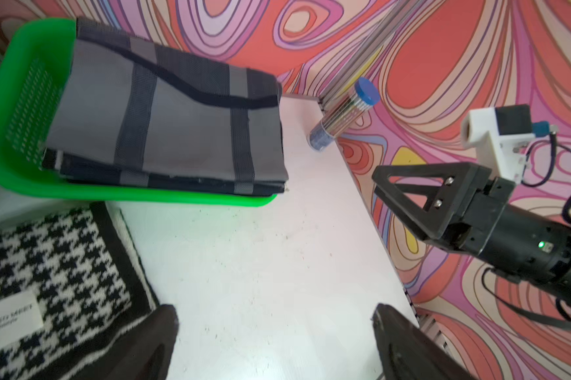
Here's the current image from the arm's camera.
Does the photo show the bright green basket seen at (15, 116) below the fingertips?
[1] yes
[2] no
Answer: 2
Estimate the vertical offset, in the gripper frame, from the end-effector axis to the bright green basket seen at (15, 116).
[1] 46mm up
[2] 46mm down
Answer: 1
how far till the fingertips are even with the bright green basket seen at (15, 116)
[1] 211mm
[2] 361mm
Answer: 1
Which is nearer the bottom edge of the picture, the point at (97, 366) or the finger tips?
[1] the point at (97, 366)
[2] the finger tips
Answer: 1
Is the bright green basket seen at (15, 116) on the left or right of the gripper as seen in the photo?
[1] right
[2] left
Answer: 2
